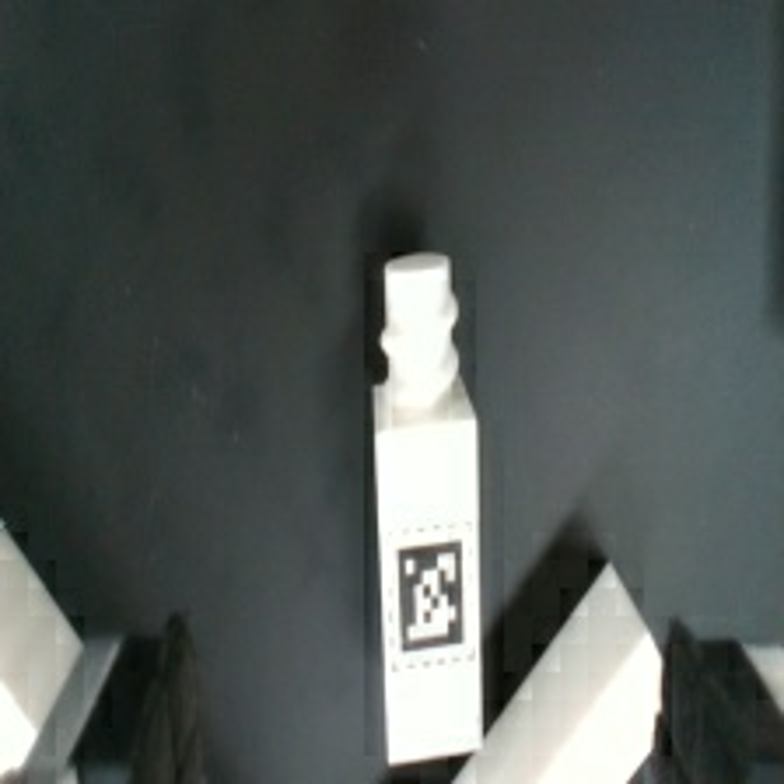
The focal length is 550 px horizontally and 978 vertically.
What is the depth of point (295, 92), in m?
0.17
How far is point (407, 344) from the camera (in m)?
0.16
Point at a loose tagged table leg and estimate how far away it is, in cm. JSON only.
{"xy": [428, 526], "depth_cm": 16.5}
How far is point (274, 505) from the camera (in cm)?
19.4
